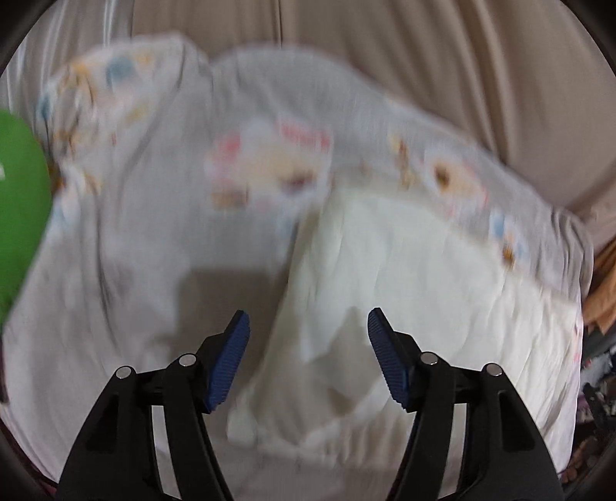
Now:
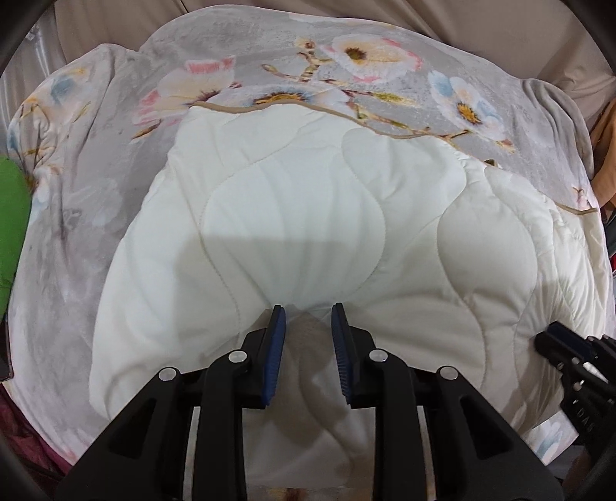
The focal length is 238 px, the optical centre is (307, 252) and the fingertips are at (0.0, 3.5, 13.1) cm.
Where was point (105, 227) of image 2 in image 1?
[178, 323]
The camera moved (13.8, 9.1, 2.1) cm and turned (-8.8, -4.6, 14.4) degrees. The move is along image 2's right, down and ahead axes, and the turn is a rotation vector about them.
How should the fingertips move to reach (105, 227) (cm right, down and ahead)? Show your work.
Match in image 1: (178, 323)
Lens distortion: too large to triangulate
Estimated depth ≈ 19.3 cm
Right of the camera ≈ -22.6 cm
Down from the camera ≈ -2.7 cm
From the fingertips = (right, down, depth) - fingertips = (-22.6, -2.7, 19.3) - (0.0, 3.5, 13.1) = (-22.6, -6.2, 6.2) cm
Is that point where the fingertips would close? no
